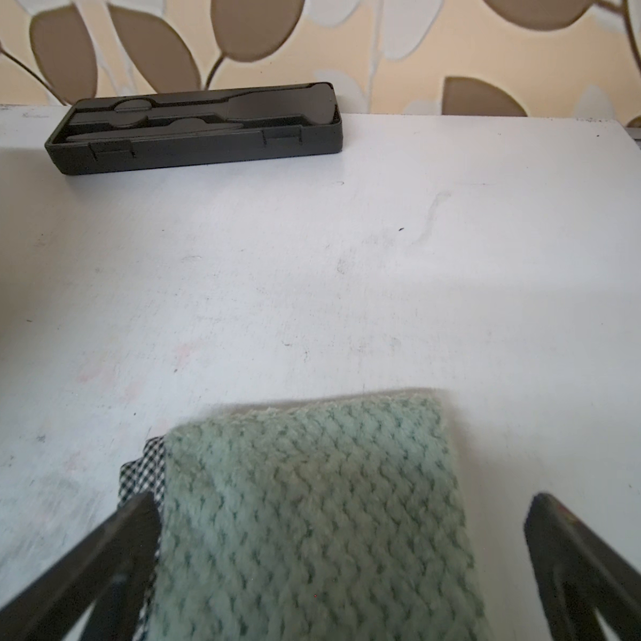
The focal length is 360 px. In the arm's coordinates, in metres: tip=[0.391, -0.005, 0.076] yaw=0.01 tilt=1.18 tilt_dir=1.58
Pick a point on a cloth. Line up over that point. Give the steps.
Cloth: pixel (309, 487)
Going straight down, the gripper lands at: (339, 556)
Gap right in the image ≈ -0.012 m
Gap up in the image ≈ 0.022 m
Image right, in the arm's axes = (cos(yaw), sin(yaw)) = (cos(0.01), sin(0.01)) = (1.000, 0.010)
Image up, in the arm's axes = (-sin(yaw), cos(yaw)) = (-0.010, 1.000)
Move = gap right * image right + gap up * image up = -0.012 * (1.000, 0.010) + 0.022 * (-0.010, 1.000) = (-0.012, 0.022) m
Goal = tip + move = (0.391, -0.005) + (-0.012, 0.022) = (0.379, 0.017) m
Distance to move = sqrt((-0.012)^2 + 0.022^2) = 0.025 m
Already lined up (within 0.02 m)? 0.025 >= 0.02, so no
